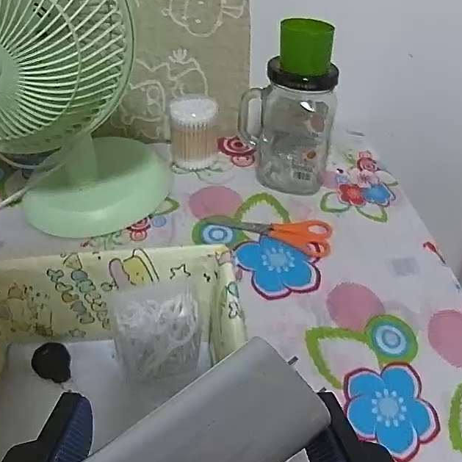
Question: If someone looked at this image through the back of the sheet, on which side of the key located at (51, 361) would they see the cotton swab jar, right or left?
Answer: Left

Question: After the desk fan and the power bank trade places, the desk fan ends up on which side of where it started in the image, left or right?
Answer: Right

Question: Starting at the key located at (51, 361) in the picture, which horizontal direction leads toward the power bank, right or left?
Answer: Right

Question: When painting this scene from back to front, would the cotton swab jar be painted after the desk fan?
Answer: No

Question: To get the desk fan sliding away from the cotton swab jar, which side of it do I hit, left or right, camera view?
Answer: Right

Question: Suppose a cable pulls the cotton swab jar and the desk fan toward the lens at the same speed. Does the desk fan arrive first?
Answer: Yes

